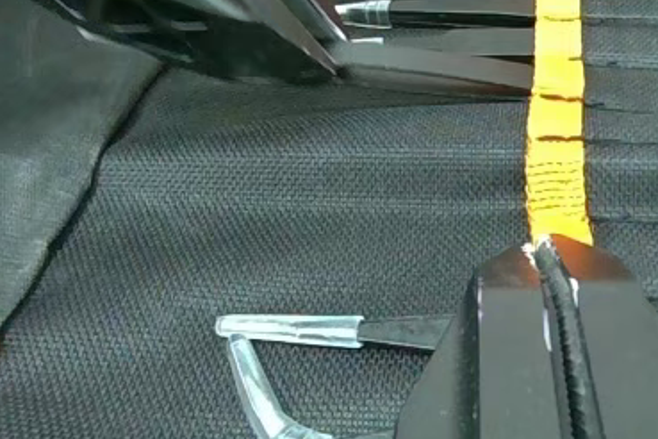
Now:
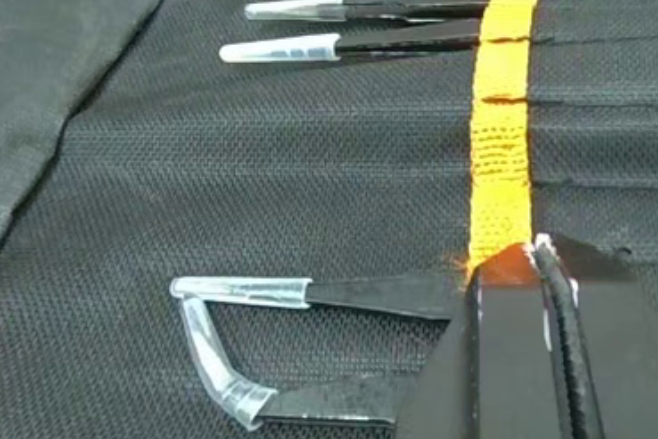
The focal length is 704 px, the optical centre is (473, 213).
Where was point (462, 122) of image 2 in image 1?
[515, 159]
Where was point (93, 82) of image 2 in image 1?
[126, 111]
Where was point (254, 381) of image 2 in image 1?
[306, 425]
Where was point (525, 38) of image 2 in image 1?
[574, 68]
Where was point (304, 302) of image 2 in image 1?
[356, 341]
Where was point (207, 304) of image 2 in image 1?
[254, 343]
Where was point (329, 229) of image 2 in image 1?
[378, 265]
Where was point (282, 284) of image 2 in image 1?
[333, 322]
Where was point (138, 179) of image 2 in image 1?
[177, 213]
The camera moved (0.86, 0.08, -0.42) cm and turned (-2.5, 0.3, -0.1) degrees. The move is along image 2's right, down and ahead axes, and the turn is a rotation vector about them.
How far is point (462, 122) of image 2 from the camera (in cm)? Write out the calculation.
Match in image 1: (515, 159)
Lens distortion: small
Corrected for the turn = (515, 159) rotated by (2.5, -0.3, 0.1) degrees = (512, 128)
Shift in x = 512 - 462 = 50 px
Pixels from centre = 512 - 473 = 39 px
Depth = (focal length * move right - pixels from centre * move ahead) / shift = (704 * 0.86 - 39 * (-0.42)) / 50 = (605.44 - (-16.38)) / 50 = 621.82 / 50 = 12.4 cm
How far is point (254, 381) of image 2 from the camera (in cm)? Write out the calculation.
Match in image 1: (306, 425)
Lens distortion: small
Corrected for the turn = (306, 425) rotated by (2.5, -0.3, 0.1) degrees = (304, 392)
Shift in x = 304 - 254 = 50 px
Pixels from centre = 304 - 473 = -169 px
Depth = (focal length * move right - pixels from centre * move ahead) / shift = (704 * 0.86 - (-169) * (-0.42)) / 50 = (605.44 - 70.98) / 50 = 534.46 / 50 = 10.7 cm
